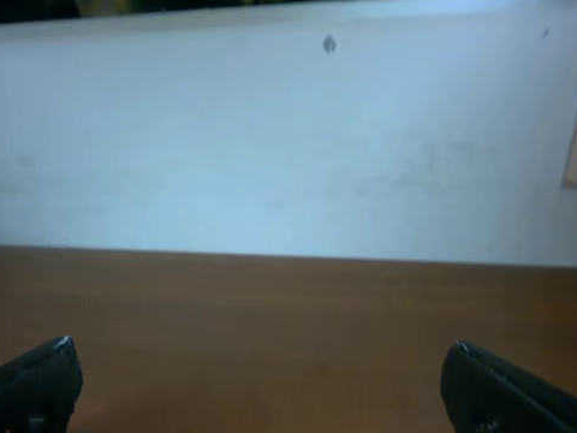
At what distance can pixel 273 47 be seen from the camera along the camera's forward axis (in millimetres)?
565

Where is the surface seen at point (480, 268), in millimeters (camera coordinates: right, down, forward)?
(298, 82, 630)

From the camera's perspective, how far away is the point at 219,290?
0.575 metres

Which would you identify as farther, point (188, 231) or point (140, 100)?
point (188, 231)

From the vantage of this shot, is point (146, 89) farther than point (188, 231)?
No

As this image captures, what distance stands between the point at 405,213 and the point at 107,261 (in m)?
0.510

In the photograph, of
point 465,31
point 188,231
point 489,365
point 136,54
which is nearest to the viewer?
point 489,365

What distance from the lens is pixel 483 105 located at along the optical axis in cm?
56.8

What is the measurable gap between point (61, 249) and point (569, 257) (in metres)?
0.871

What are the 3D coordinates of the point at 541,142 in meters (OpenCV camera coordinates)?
(0.359, -0.105, 0.578)

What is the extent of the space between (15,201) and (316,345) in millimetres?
618

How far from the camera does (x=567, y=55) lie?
0.532 metres

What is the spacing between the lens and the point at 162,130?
0.622 metres

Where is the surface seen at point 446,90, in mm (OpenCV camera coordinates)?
(222, -178, 566)

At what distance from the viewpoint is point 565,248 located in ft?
2.074

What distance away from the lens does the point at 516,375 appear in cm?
7.6

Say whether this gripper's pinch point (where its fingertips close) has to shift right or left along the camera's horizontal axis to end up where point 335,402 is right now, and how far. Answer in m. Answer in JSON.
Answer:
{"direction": "right", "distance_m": 0.053}

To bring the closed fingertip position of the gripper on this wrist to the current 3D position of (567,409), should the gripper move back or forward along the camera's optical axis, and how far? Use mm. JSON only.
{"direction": "back", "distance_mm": 30}

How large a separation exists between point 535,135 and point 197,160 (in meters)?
0.504

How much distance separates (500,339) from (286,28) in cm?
48.8

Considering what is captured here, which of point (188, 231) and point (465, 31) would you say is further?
point (188, 231)

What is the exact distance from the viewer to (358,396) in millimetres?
391

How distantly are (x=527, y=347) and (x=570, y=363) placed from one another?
4.0cm

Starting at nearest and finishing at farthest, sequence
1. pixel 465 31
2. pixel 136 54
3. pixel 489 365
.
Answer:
pixel 489 365, pixel 465 31, pixel 136 54

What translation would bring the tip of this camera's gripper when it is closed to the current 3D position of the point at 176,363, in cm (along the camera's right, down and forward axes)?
(-12.0, 13.2, 33.8)

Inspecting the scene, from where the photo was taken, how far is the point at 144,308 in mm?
533

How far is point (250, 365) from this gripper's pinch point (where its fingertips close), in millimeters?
362
